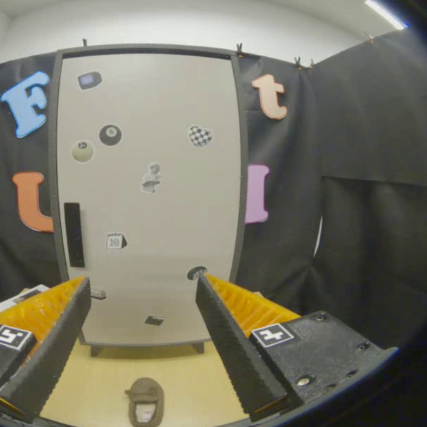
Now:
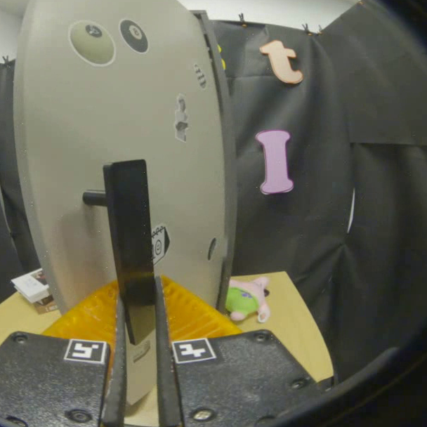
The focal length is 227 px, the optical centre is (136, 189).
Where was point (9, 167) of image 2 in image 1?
out of view
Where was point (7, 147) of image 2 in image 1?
out of view
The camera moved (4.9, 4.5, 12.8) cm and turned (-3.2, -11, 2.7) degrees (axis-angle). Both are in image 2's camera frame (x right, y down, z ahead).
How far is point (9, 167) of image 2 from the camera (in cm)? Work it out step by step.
Same point in image 1: out of view, so can't triangulate
Depth ≈ 97.2 cm
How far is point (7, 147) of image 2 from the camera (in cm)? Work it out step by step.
Same point in image 1: out of view, so can't triangulate
Depth ≈ 96.1 cm
